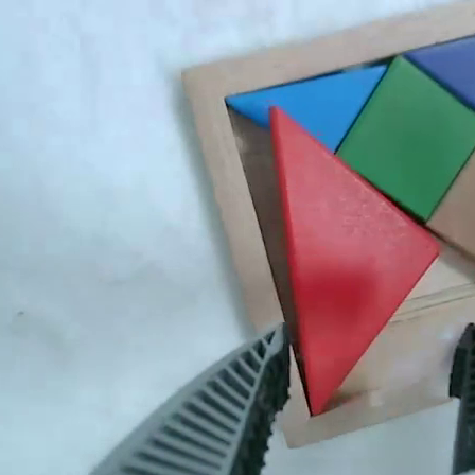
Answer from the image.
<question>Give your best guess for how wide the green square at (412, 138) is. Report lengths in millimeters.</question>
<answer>Maybe 32 millimeters.</answer>
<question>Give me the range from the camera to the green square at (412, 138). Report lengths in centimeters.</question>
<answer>Depth: 13.3 centimeters.</answer>
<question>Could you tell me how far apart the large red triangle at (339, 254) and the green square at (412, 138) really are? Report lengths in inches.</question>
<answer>Just about 1.5 inches.</answer>
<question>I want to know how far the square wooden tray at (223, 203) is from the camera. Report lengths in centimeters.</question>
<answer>I'd estimate 13.5 centimeters.</answer>
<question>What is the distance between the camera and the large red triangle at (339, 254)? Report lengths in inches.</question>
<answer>It's roughly 5.3 inches from the lens.</answer>
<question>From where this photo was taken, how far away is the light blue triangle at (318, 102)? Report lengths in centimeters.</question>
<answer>Close to 12.9 centimeters.</answer>
